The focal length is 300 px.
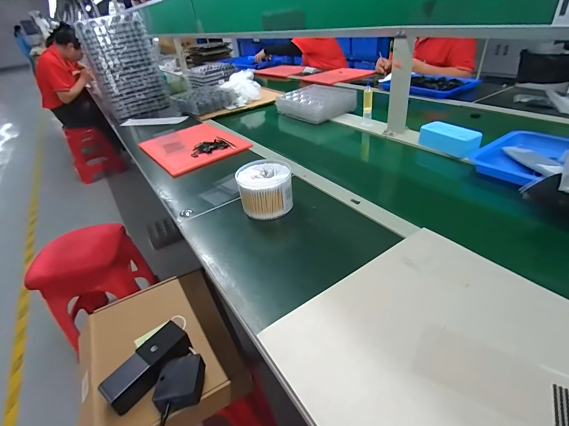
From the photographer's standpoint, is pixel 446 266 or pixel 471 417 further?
pixel 446 266

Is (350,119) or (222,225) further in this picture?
(350,119)

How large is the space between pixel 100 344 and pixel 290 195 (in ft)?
1.68

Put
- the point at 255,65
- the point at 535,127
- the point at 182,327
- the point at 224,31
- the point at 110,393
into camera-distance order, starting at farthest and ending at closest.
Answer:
the point at 255,65 → the point at 224,31 → the point at 535,127 → the point at 182,327 → the point at 110,393

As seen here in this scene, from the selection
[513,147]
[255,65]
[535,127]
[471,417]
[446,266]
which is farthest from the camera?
[255,65]

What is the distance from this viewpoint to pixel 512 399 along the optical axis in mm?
296

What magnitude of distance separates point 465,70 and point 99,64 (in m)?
1.61

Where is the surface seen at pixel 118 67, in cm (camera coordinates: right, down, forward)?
(-70.8, -62.2, 127.5)

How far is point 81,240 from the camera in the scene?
109.4cm

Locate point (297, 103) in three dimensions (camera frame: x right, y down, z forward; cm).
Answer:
(4.8, -40.4, 110.6)

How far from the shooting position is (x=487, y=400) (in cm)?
29.8

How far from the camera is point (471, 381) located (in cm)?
31.3

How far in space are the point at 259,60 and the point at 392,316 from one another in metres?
2.33

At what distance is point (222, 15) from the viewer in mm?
1620

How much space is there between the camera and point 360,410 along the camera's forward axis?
1.052 ft

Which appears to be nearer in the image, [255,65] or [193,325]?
[193,325]

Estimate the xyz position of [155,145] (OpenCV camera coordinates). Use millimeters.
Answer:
(-422, -220, 979)

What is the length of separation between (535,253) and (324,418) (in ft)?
1.80

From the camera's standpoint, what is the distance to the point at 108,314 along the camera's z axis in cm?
67.8

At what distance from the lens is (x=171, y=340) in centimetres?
56.9

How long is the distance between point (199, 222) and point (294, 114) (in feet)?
2.08

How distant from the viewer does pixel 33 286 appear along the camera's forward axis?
97.8 cm

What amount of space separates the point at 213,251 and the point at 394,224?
1.209ft
